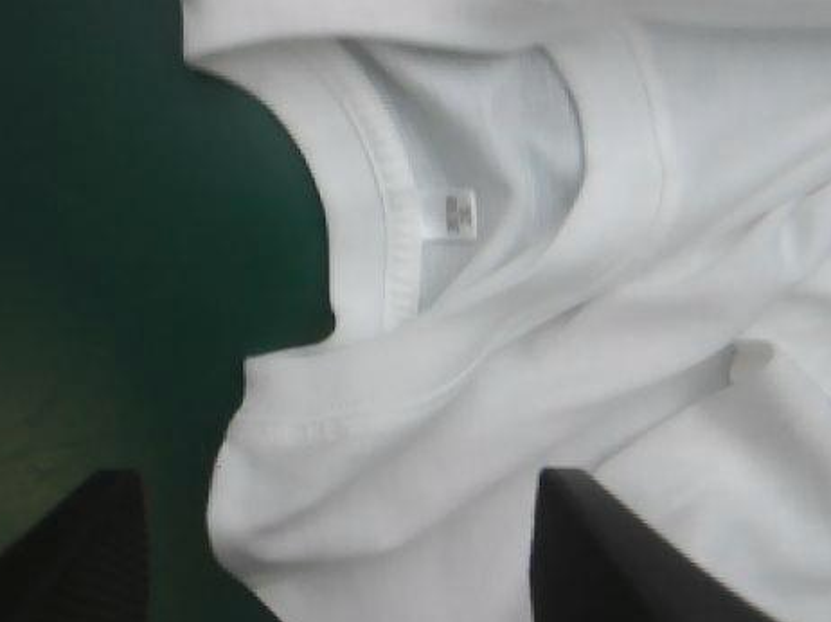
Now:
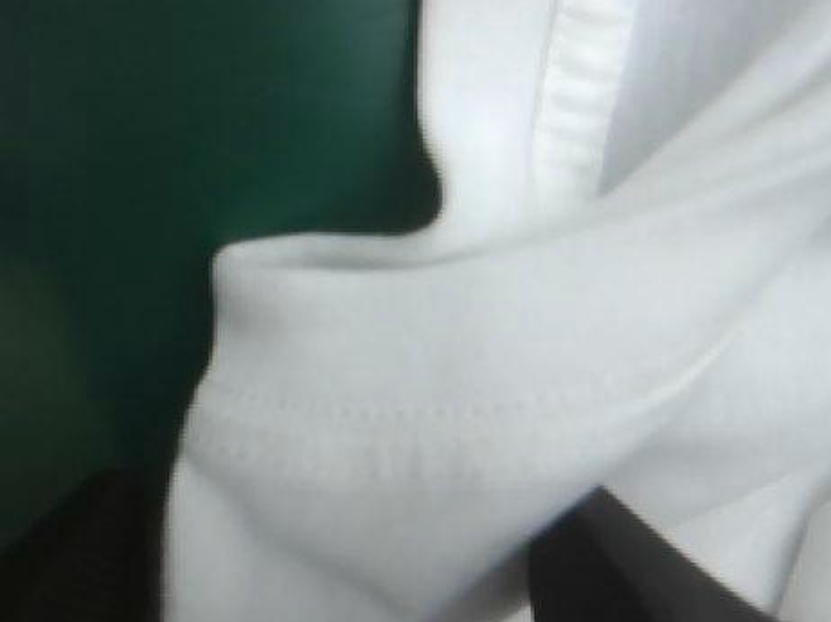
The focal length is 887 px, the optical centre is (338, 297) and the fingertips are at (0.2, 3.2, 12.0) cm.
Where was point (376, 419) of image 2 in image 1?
[306, 412]
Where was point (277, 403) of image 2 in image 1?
[267, 412]
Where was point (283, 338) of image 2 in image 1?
[271, 388]
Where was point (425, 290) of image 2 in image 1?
[330, 361]
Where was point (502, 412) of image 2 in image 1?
[357, 404]
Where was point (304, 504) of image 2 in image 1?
[276, 450]
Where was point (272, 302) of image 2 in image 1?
[263, 373]
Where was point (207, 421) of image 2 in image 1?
[238, 424]
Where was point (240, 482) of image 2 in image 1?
[250, 445]
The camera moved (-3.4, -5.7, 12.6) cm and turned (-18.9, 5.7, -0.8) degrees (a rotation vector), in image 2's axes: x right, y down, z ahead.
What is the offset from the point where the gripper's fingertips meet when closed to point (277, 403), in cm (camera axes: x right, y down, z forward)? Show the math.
Match in image 1: (267, 412)
Lens distortion: small
Corrected for the turn = (267, 412) rotated by (18.9, -5.7, 0.8) degrees = (175, 114)
Shift in y = 114 − 403 = -289 px
Pixels from centre = 114 − 297 = -183 px
Depth = (focal length × move down − pixels from centre × move ahead) / shift = (887 × (-5.7) − (-183) × 12.6) / (-289) = (-5055.9 − (-2305.8)) / (-289) = -2750.1 / (-289) = 9.5 cm
Right of the camera = (x − centre x) × depth / focal length = (277 − 338) × 9.5 / 887 = -0.7 cm
Down from the camera = (y − centre y) × depth / focal length = (403 − 297) × 9.5 / 887 = 1.1 cm
Offset = (right, down, depth) − fingertips = (-0.7, 1.1, 9.5) − (0.2, 3.2, 12.0) = (-0.9, -2.1, -2.5) cm
Would closing now pinch that exact spot? no
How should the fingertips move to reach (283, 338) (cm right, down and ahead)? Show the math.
Match in image 1: (271, 388)
Lens distortion: small
Corrected for the turn = (271, 388) rotated by (18.9, -5.7, 0.8) degrees = (179, 89)
Shift in y = 89 − 338 = -249 px
Pixels from centre = 89 − 297 = -208 px
Depth = (focal length × move down − pixels from centre × move ahead) / shift = (887 × (-5.7) − (-208) × 12.6) / (-249) = (-5055.9 − (-2620.8)) / (-249) = -2435.1 / (-249) = 9.8 cm
Right of the camera = (x − centre x) × depth / focal length = (283 − 338) × 9.8 / 887 = -0.6 cm
Down from the camera = (y − centre y) × depth / focal length = (338 − 297) × 9.8 / 887 = 0.5 cm
Offset = (right, down, depth) − fingertips = (-0.6, 0.5, 9.8) − (0.2, 3.2, 12.0) = (-0.8, -2.7, -2.2) cm
Would closing now pinch that exact spot? no
